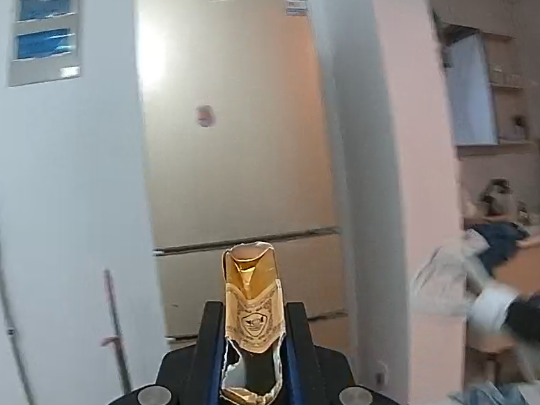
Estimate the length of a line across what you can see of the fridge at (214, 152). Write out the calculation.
Real size: about 51.2 cm
Edge pixels: (144, 161), (326, 138)
Size in pixels = sqrt((326 - 144)^2 + (161 - 138)^2) = 183 px
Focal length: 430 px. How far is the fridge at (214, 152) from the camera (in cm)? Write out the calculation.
Distance = focal length * real size / size in pixels = 430 * 51.2 / 183 = 120.3 cm
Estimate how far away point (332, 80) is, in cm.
175.4
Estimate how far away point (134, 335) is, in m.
1.582
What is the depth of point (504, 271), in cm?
134.8
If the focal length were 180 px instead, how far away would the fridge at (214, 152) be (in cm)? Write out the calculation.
Distance = focal length * real size / size in pixels = 180 * 51.2 / 183 = 50.4 cm
